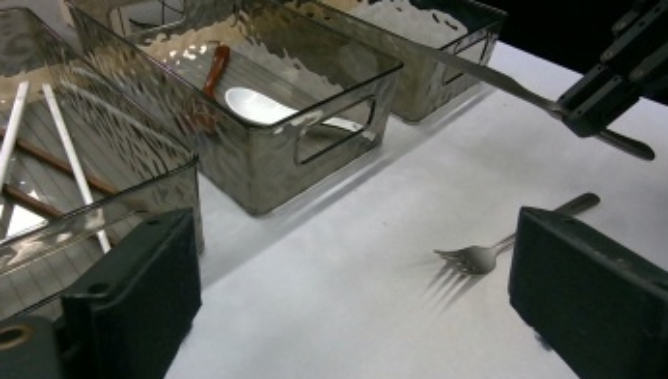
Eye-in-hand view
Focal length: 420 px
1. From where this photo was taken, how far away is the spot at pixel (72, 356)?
Estimated at 61 millimetres.
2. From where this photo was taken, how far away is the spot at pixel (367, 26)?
Estimated at 389 millimetres.
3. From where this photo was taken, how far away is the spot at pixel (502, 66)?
Estimated at 533 millimetres.
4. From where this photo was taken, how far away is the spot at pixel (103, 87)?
Estimated at 283 millimetres.
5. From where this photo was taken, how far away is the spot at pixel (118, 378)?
Estimated at 64 millimetres.
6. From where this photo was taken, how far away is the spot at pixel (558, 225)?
Estimated at 87 millimetres.
